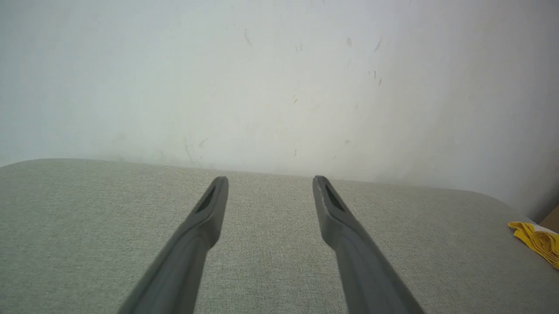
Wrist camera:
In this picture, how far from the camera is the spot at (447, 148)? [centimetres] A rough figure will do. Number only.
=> 59
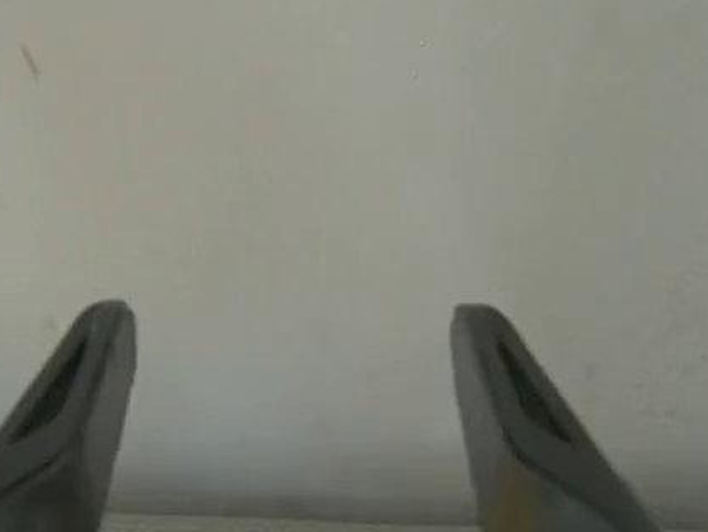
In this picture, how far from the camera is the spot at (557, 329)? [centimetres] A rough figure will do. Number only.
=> 38
